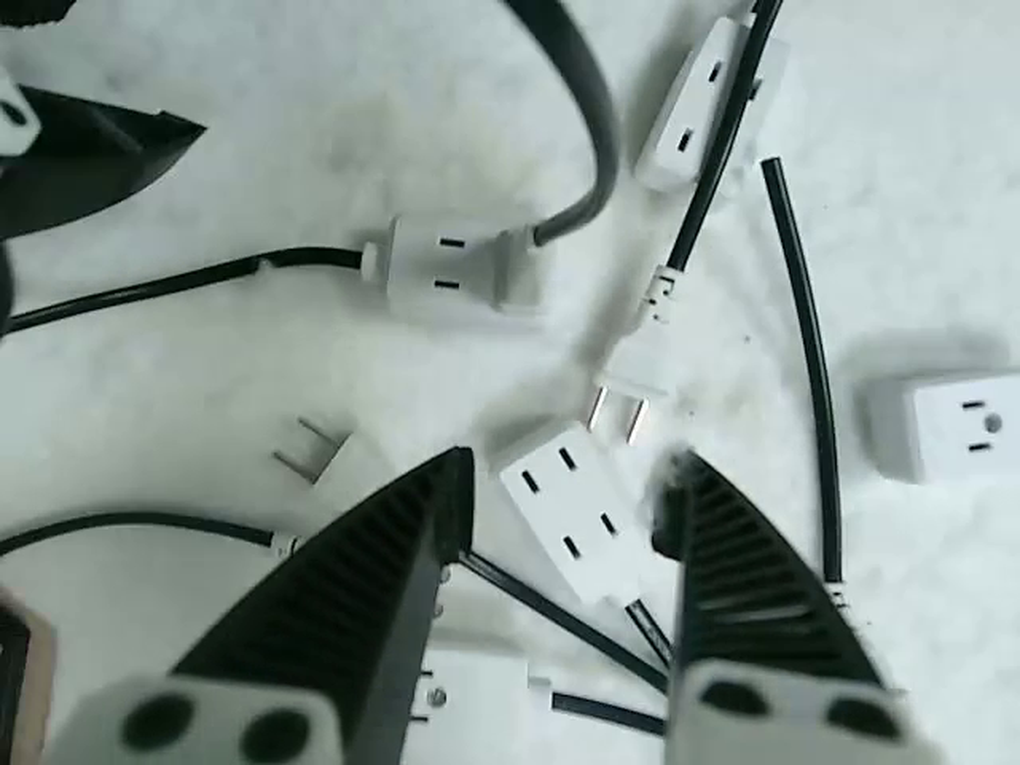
<question>Which side of the white plastic outlet block at 558,477 would I tap, right or left as seen in the image, to move it closer to the plug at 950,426?
[a] right
[b] left</question>
<answer>b</answer>
<question>If I'm looking into the lens and want the plug moved next to the white plastic outlet block at 558,477, do I move it to my right or left?
[a] right
[b] left</question>
<answer>a</answer>
